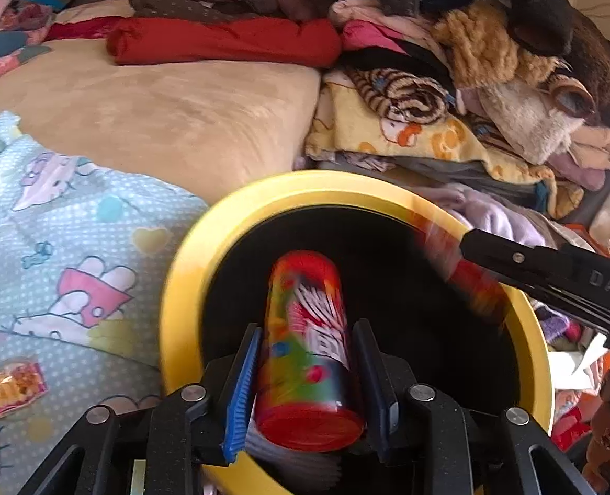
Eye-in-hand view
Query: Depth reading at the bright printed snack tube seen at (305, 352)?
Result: 9.4 cm
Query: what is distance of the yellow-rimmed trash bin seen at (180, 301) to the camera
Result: 14.4 cm
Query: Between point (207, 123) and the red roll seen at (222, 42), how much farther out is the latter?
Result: 18.6 cm
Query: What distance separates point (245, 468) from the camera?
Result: 10.4 cm
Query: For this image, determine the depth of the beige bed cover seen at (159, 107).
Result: 37.9 cm
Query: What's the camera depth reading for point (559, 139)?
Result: 51.0 cm
